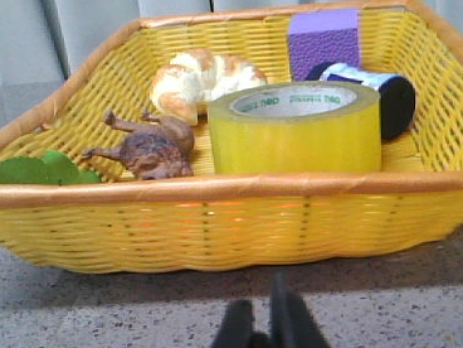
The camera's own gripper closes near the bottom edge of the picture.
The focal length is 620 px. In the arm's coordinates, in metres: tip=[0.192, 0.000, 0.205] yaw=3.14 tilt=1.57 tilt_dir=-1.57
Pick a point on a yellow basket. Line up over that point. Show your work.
Yellow basket: at (235, 220)
Going straight down, the gripper lands: below the picture
Gap right in the picture ≈ -0.019 m
Gap up in the picture ≈ 0.155 m
Picture right, in the arm's axes = (cos(yaw), sin(yaw)) = (cos(3.14), sin(3.14)) = (-1.000, 0.002)
Picture up, in the arm's axes = (-sin(yaw), cos(yaw)) = (-0.002, -1.000)
Move = gap right · picture right + gap up · picture up = -0.019 · (-1.000, 0.002) + 0.155 · (-0.002, -1.000) = (0.019, -0.155) m
New position = tip + move = (0.192, 0.000) + (0.019, -0.155) = (0.211, -0.155) m
Distance to move = √(0.019² + (-0.155)²) = 0.156 m
Lined up before the move (within 0.02 m)? 0.156 ≥ 0.02, so no
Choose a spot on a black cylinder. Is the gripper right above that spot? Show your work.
Black cylinder: at (398, 107)
Going straight down, the gripper lands: below the picture
Gap right in the picture ≈ 0.090 m
Gap up in the picture ≈ 0.336 m
Picture right, in the arm's axes = (cos(yaw), sin(yaw)) = (cos(3.14), sin(3.14)) = (-1.000, 0.002)
Picture up, in the arm's axes = (-sin(yaw), cos(yaw)) = (-0.002, -1.000)
Move = gap right · picture right + gap up · picture up = 0.090 · (-1.000, 0.002) + 0.336 · (-0.002, -1.000) = (-0.091, -0.336) m
New position = tip + move = (0.192, 0.000) + (-0.091, -0.336) = (0.101, -0.336) m
Distance to move = √((-0.091)² + (-0.336)²) = 0.348 m
Lined up (within 0.02 m)? 0.348 ≥ 0.02, so no
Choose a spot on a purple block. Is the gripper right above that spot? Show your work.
Purple block: at (325, 40)
Going straight down, the gripper lands: below the picture
Gap right in the picture ≈ 0.050 m
Gap up in the picture ≈ 0.430 m
Picture right, in the arm's axes = (cos(yaw), sin(yaw)) = (cos(3.14), sin(3.14)) = (-1.000, 0.002)
Picture up, in the arm's axes = (-sin(yaw), cos(yaw)) = (-0.002, -1.000)
Move = gap right · picture right + gap up · picture up = 0.050 · (-1.000, 0.002) + 0.430 · (-0.002, -1.000) = (-0.051, -0.430) m
New position = tip + move = (0.192, 0.000) + (-0.051, -0.430) = (0.141, -0.430) m
Distance to move = √((-0.051)² + (-0.430)²) = 0.433 m
Lined up (within 0.02 m)? 0.433 ≥ 0.02, so no
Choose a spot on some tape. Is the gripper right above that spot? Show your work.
Tape: at (293, 127)
Going straight down, the gripper lands: below the picture
Gap right in the picture ≈ 0.013 m
Gap up in the picture ≈ 0.238 m
Picture right, in the arm's axes = (cos(yaw), sin(yaw)) = (cos(3.14), sin(3.14)) = (-1.000, 0.002)
Picture up, in the arm's axes = (-sin(yaw), cos(yaw)) = (-0.002, -1.000)
Move = gap right · picture right + gap up · picture up = 0.013 · (-1.000, 0.002) + 0.238 · (-0.002, -1.000) = (-0.013, -0.238) m
New position = tip + move = (0.192, 0.000) + (-0.013, -0.238) = (0.179, -0.238) m
Distance to move = √((-0.013)² + (-0.238)²) = 0.238 m
Lined up (within 0.02 m)? 0.238 ≥ 0.02, so no
